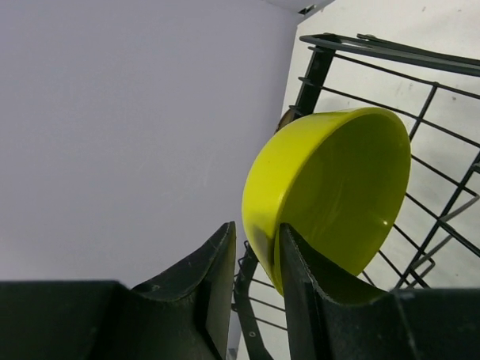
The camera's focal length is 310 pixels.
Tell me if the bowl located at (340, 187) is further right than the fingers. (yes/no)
yes
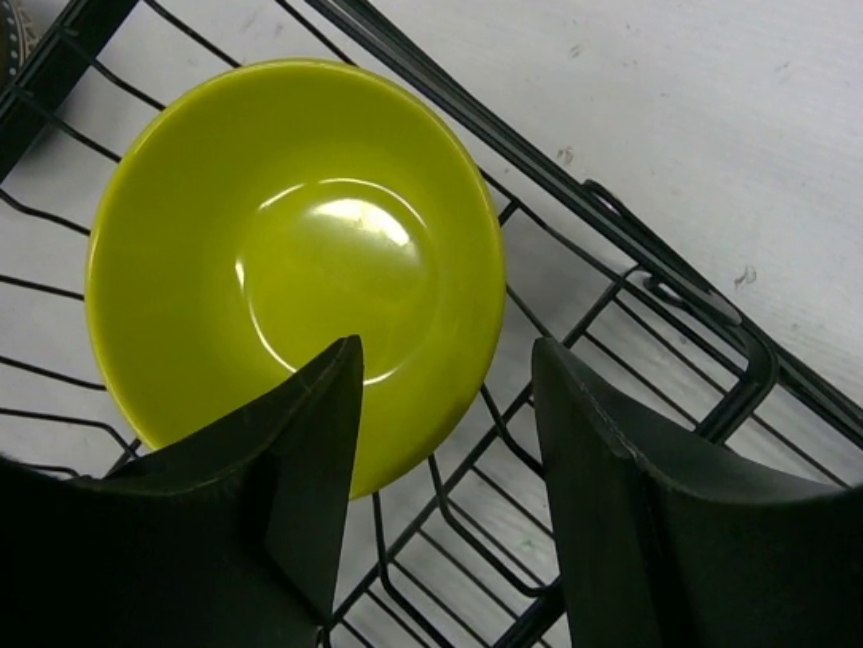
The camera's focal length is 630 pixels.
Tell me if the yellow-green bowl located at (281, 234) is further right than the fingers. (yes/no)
no
